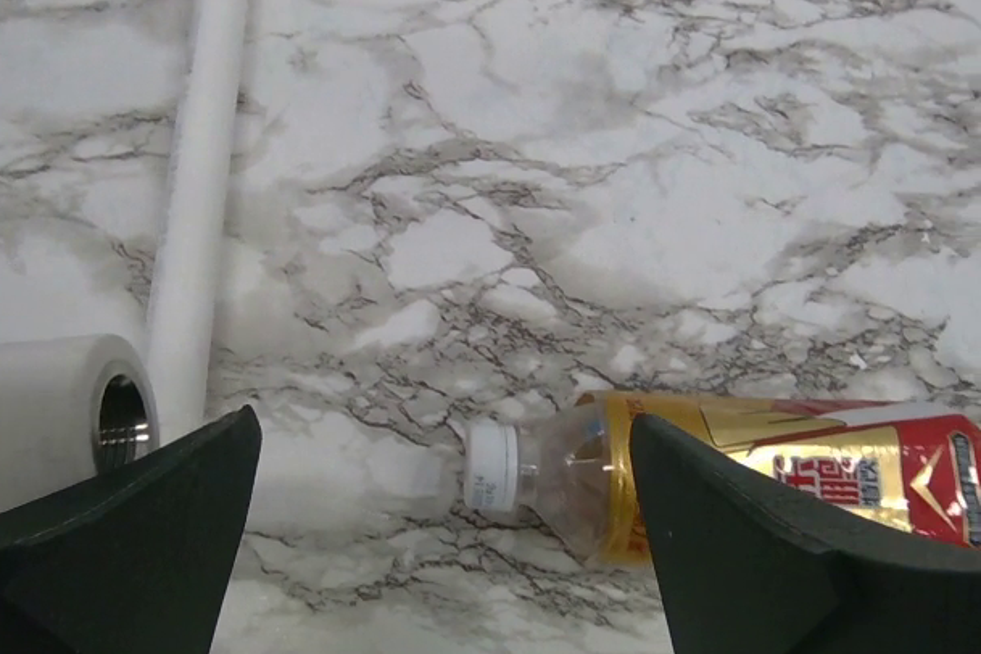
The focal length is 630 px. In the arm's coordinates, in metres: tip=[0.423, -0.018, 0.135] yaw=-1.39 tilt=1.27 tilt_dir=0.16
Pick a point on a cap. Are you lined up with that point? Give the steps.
Cap: pixel (492, 445)
Spot straight below the gripper: (431, 505)
Gap right in the image ~ 0.019 m
Gap up in the image ~ 0.014 m
Image right, in the arm's axes = (cos(yaw), sin(yaw)) = (cos(-1.39), sin(-1.39)) = (0.180, -0.984)
Image up, in the arm's axes = (-sin(yaw), cos(yaw)) = (0.984, 0.180)
Move = gap right * image right + gap up * image up = 0.019 * (0.180, -0.984) + 0.014 * (0.984, 0.180) = (0.017, -0.016) m
Goal = tip + move = (0.423, -0.018) + (0.017, -0.016) = (0.440, -0.034) m
Length of the move = sqrt(0.017**2 + (-0.016)**2) = 0.023 m
Lined up (within 0.02 m)? 0.023 >= 0.02, so no
